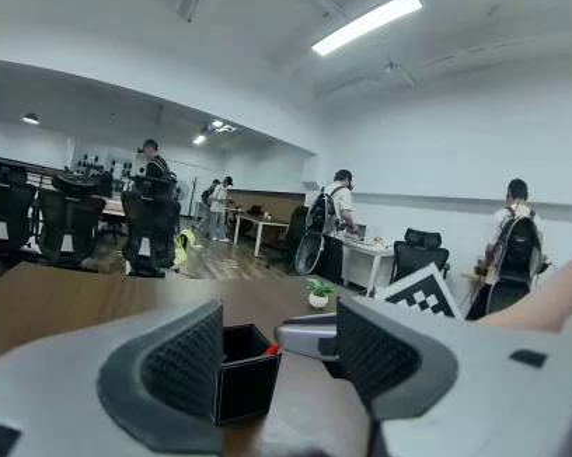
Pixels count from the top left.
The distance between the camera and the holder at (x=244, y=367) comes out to 0.25 meters.
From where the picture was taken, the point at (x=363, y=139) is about 2.99 meters away.
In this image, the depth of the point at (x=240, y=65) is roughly 2.51 meters.
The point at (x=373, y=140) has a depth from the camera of 2.87 meters.
